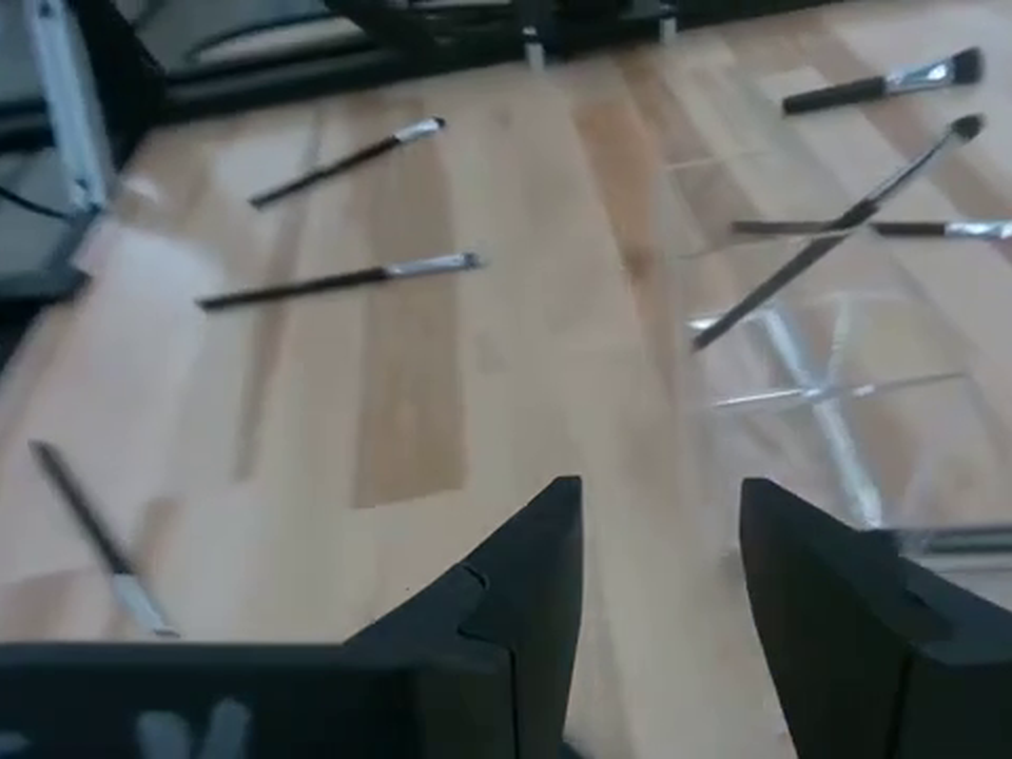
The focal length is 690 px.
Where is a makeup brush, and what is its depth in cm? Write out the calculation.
Position in the image: (958, 70)
Edges: (790, 113), (984, 62)
Size in pixels = √((984 − 790)² + (113 − 62)²) = 201 px
True size ≈ 13.1 cm
Depth = focal length × true size ÷ size in pixels = 690 × 13.1 ÷ 201 = 45.0 cm
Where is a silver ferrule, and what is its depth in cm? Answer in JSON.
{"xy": [133, 597], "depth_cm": 24.9}
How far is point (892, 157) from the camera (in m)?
0.393
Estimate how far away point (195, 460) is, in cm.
29.2
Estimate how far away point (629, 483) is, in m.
0.260
